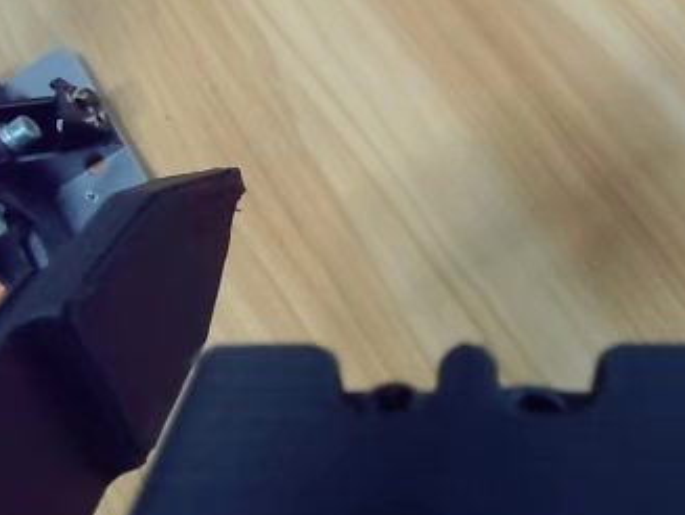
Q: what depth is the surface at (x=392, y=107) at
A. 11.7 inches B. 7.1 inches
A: A
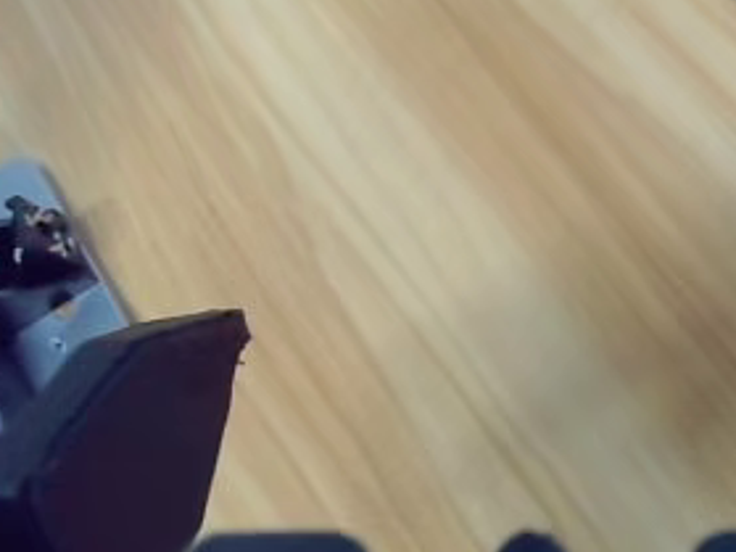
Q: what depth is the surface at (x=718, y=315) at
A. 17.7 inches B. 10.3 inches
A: B
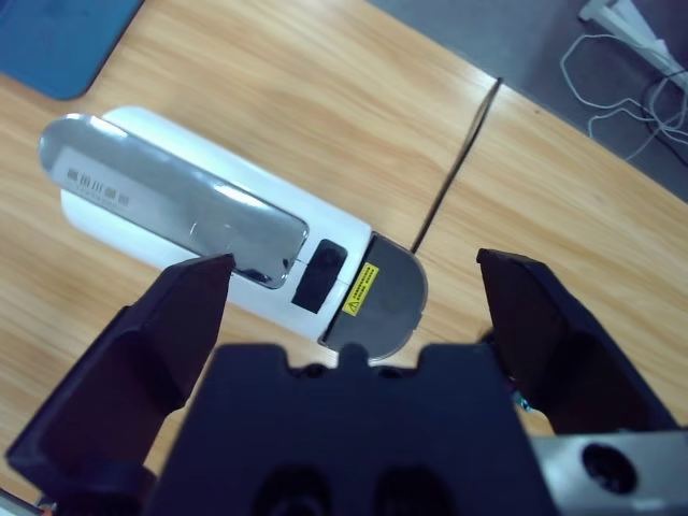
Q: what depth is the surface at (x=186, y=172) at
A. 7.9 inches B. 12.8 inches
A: A
